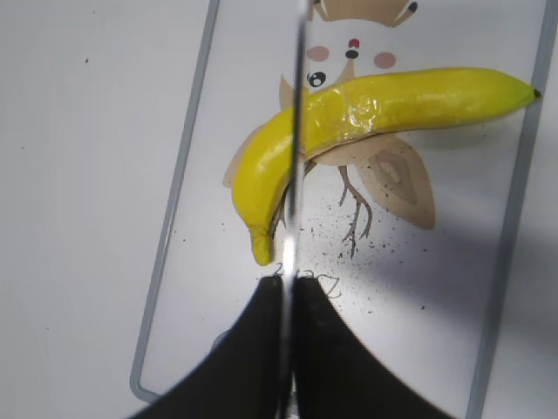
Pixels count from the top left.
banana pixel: <366, 105>
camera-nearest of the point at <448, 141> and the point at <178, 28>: the point at <448, 141>
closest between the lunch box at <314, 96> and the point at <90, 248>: not in view
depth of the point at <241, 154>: 11.6 inches
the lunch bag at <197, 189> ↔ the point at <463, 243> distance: lunch bag not found
